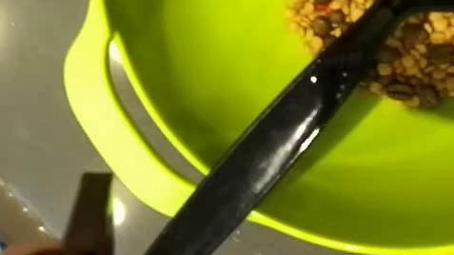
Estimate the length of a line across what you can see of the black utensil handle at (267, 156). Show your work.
Actual size ~ 2.1 cm
Endpoints: (242, 135), (286, 173)
Apparent size = sqrt((286 - 242)**2 + (173 - 135)**2) = 58 px
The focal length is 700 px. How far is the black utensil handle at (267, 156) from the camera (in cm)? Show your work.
Distance = focal length * actual size / apparent size = 700 * 2.1 / 58 = 25.3 cm
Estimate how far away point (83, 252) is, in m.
0.12
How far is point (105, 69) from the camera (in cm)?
27.6
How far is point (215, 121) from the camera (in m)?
0.30
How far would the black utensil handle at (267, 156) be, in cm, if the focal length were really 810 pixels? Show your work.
Distance = focal length * actual size / apparent size = 810 * 2.1 / 58 = 29.3 cm
